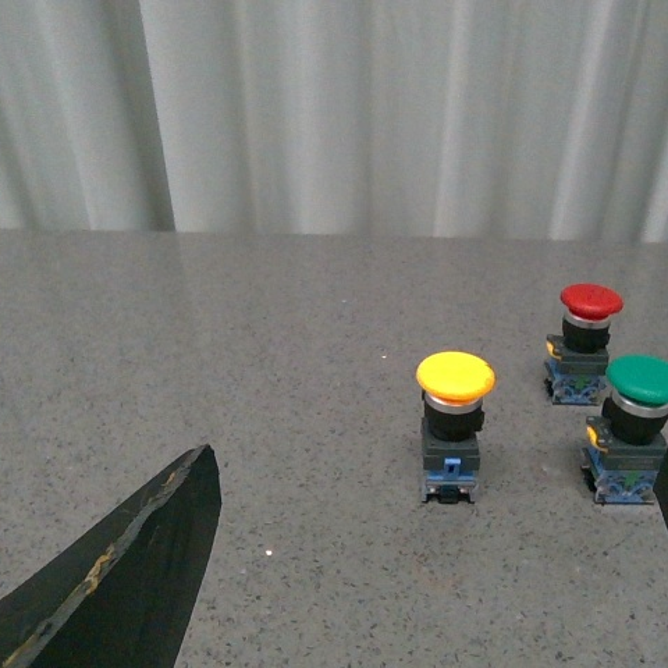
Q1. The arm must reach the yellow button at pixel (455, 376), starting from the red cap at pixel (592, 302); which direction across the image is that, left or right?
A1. left

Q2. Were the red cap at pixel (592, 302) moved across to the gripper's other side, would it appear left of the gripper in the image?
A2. yes

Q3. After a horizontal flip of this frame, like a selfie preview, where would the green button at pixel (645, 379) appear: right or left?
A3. left

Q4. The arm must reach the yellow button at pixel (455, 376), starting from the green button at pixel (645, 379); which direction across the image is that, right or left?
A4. left

